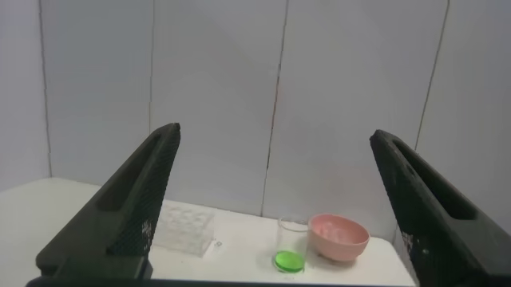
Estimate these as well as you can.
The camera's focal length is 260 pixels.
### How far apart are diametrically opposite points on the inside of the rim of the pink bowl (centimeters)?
14 cm

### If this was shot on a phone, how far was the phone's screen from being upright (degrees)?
11°

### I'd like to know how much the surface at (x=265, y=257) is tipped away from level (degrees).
0°

